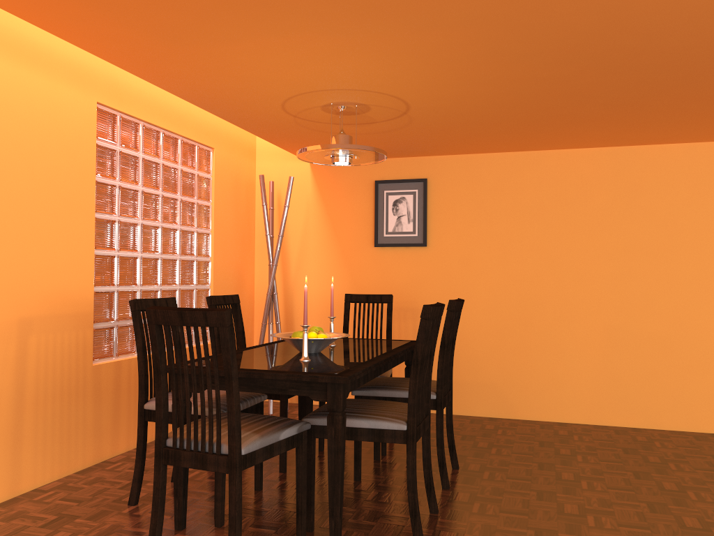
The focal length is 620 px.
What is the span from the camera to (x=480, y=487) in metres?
2.64

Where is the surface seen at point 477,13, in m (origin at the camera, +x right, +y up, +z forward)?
(0.38, 0.79, 1.92)

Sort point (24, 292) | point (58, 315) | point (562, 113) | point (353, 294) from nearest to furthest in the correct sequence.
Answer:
1. point (24, 292)
2. point (58, 315)
3. point (562, 113)
4. point (353, 294)

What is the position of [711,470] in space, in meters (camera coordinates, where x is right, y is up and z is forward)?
(1.67, -0.95, 2.92)

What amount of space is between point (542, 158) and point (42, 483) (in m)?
3.26

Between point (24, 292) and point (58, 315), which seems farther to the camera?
point (58, 315)

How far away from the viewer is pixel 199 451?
182cm

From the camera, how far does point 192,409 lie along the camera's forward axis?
2.31 m

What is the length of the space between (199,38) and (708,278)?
10.3ft

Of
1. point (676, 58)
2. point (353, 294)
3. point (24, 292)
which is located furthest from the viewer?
point (353, 294)

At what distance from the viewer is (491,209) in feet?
13.2

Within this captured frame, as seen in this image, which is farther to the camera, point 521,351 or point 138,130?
point 521,351

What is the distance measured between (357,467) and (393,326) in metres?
1.58

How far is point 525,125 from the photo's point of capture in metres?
3.30

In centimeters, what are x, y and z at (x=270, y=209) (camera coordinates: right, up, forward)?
(-60, 40, 429)

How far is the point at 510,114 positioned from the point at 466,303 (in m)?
1.40

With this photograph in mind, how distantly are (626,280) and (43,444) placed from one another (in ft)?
10.7

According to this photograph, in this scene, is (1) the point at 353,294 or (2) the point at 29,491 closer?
(2) the point at 29,491

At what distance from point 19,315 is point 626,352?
3.28 meters

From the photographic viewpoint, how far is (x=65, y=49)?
2739mm

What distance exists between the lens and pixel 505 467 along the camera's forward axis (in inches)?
115

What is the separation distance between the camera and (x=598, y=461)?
9.96 ft

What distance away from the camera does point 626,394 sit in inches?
148
